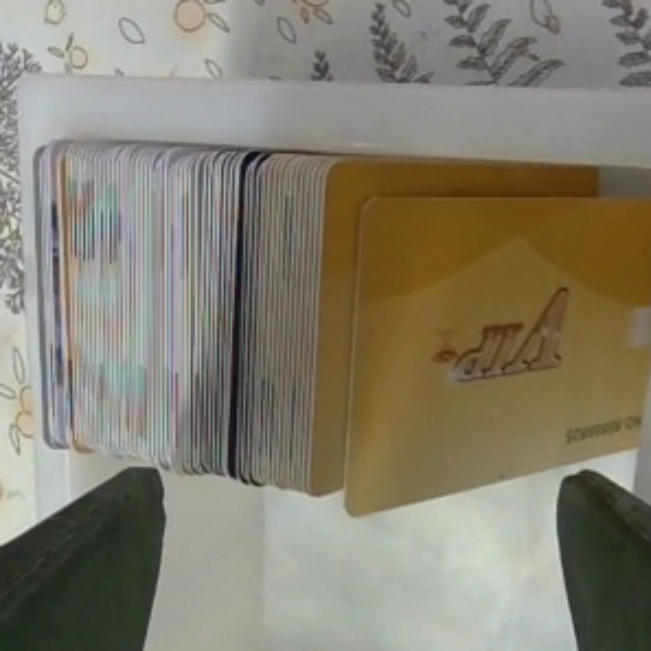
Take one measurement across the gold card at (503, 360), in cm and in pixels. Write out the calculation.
Real size ≈ 4.9 cm
Opposite edges: (498, 479), (512, 201)
Size in the image = sqrt((512 - 498)^2 + (479 - 201)^2) = 278 px
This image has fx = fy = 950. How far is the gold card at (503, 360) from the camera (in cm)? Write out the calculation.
Distance = focal length * real size / size in the image = 950 * 4.9 / 278 = 16.7 cm
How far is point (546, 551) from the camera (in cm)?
22.8
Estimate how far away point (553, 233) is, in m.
0.161
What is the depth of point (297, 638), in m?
0.262
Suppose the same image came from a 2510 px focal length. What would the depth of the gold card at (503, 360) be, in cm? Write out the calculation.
Distance = focal length * real size / size in the image = 2510 * 4.9 / 278 = 44.2 cm
